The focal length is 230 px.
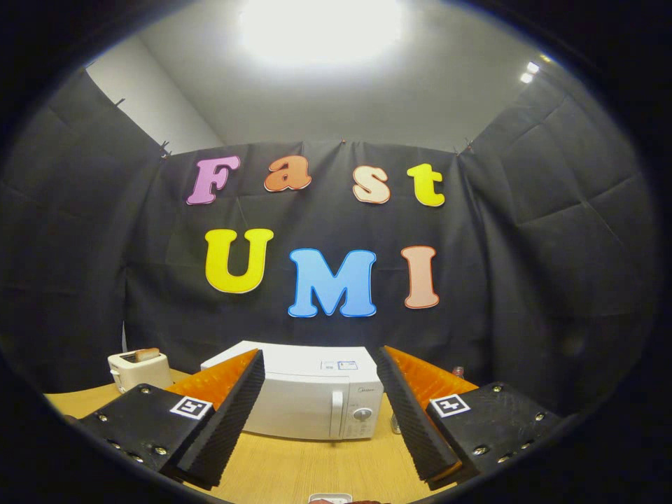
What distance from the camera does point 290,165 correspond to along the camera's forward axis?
1044 mm

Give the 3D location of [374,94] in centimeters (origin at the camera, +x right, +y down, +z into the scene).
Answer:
(37.7, -166.5, 159.7)

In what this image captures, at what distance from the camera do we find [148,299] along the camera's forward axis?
2.474 feet

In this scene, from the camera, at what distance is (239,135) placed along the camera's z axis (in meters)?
2.163

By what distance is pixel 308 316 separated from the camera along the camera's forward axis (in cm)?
84.0

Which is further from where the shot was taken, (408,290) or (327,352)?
(408,290)

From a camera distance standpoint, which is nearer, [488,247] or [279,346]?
[279,346]

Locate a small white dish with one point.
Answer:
(330, 498)

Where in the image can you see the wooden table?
(302, 469)

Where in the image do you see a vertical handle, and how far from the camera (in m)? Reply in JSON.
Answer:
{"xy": [337, 414], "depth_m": 0.347}

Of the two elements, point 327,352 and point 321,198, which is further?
point 321,198

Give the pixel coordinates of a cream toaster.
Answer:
[138, 369]

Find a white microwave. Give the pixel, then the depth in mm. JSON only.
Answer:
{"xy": [302, 399], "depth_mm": 356}

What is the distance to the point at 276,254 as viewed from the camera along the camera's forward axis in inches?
35.62

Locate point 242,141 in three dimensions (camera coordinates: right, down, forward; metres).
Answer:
(-1.076, -1.523, 2.253)

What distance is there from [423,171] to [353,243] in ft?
1.932

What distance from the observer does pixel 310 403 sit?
13.97 inches

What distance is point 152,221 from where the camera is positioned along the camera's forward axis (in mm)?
851

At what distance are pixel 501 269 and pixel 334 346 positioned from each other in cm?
73.1

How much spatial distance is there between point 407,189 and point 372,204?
0.210 meters

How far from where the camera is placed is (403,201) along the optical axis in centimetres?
100.0

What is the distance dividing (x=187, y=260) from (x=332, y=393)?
33.59 inches
